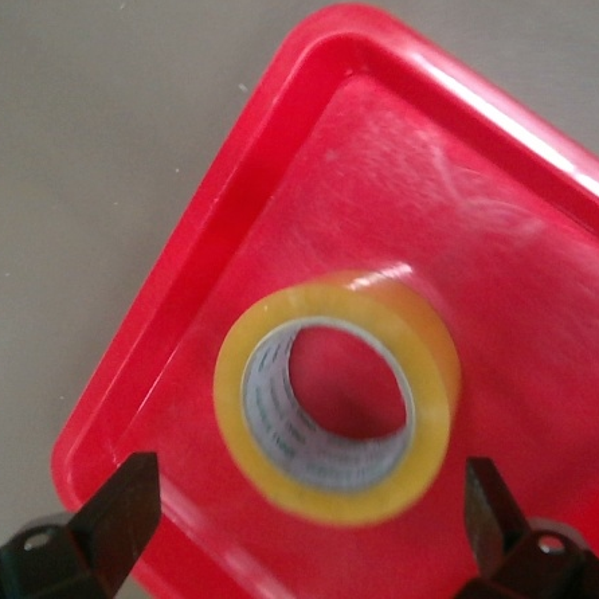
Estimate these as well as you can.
Operator: Find the tape. Give the pixel, then the depth in centimetres.
Robot: 337,415, 28.6cm
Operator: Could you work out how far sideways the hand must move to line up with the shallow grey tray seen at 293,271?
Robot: I can't answer that: there isn't a shallow grey tray in the photo.
Operator: Where in the image do you see the tray, and how far from the camera (in centimetres)?
Robot: 564,302, 24.0cm
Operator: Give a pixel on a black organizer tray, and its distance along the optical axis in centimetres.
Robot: I don't see any black organizer tray in this image.
